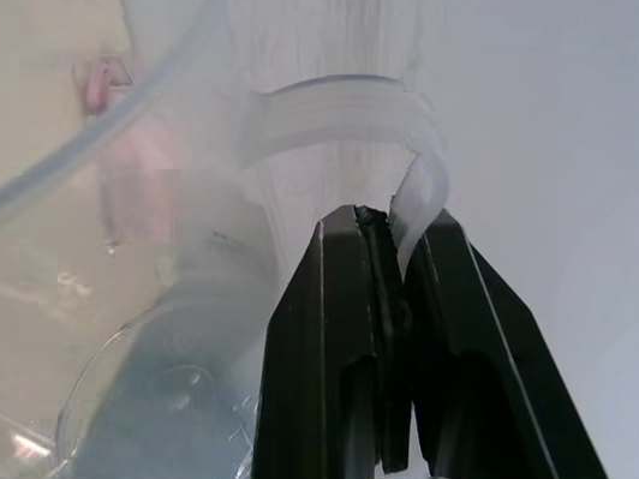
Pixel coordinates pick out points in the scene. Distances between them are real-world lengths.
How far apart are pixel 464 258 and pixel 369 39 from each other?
46.0 centimetres

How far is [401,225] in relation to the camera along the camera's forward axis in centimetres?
7.4

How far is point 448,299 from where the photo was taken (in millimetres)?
62

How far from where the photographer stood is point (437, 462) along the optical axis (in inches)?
2.70

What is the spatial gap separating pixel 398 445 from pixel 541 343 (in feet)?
0.086

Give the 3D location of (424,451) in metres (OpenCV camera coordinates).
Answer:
(0.016, 0.031, 0.070)

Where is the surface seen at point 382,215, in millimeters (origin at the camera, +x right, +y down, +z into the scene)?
(11, -4, 79)

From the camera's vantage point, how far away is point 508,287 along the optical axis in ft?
0.221

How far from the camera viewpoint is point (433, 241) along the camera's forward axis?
69 mm

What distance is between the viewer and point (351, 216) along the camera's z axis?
3.05 inches

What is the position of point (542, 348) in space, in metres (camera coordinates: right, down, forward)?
(0.030, 0.015, 0.063)

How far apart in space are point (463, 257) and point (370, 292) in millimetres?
15

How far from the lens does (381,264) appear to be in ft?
0.233

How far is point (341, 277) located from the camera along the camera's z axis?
66mm

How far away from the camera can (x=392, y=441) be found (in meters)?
0.071
